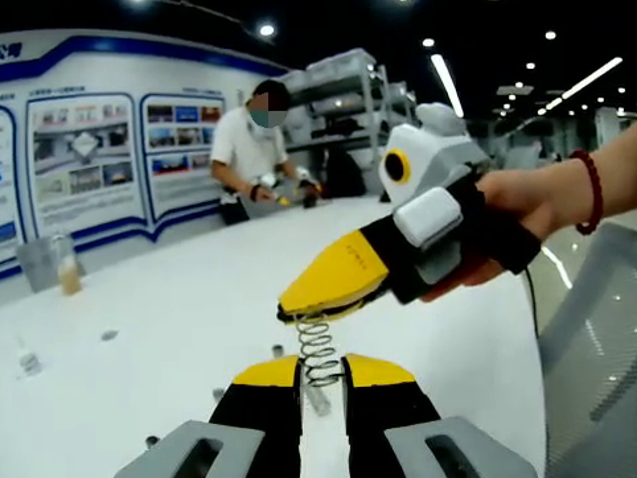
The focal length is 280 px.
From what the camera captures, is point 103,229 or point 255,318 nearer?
point 255,318

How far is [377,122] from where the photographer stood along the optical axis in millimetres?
2995

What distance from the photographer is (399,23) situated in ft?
9.279

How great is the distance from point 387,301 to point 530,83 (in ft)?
20.312

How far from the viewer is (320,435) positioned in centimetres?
20.3

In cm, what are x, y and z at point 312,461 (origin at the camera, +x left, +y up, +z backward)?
(0.4, -18.1, -17.5)

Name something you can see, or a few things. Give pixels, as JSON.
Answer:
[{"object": "spring", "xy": [315, 351]}]

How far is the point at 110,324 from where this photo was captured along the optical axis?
41.6cm

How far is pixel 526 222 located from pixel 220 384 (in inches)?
13.36

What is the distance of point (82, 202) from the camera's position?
4.913 ft

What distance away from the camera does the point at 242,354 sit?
33.7 cm

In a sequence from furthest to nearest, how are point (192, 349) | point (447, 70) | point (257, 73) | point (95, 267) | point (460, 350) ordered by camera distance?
1. point (447, 70)
2. point (257, 73)
3. point (95, 267)
4. point (192, 349)
5. point (460, 350)

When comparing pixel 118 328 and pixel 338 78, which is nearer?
pixel 118 328

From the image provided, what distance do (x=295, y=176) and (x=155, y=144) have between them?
1301 mm

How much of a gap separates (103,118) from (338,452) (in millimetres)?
2403

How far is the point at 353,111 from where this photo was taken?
3.777m

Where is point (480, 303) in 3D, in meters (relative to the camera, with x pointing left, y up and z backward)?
(-0.245, -0.100, -0.367)

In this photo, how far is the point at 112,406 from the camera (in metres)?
0.218
